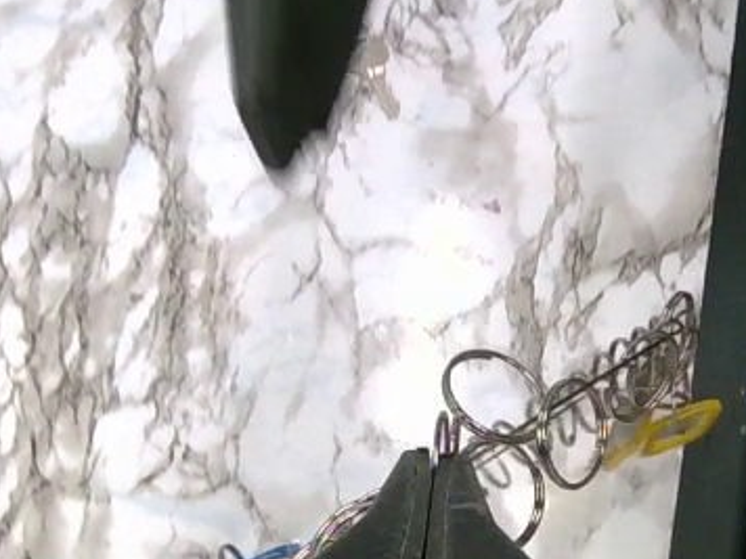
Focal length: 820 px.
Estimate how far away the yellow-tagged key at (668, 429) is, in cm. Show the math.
Physical size ≈ 5.5 cm
Edges: (609, 448), (719, 414)
Size in the image = sqrt((719 - 609)^2 + (448 - 414)^2) = 115 px
Distance = focal length * physical size / size in the image = 820 * 5.5 / 115 = 39.2 cm
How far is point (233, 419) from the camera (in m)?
0.389
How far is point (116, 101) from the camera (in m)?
0.436
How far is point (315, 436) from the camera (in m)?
0.385
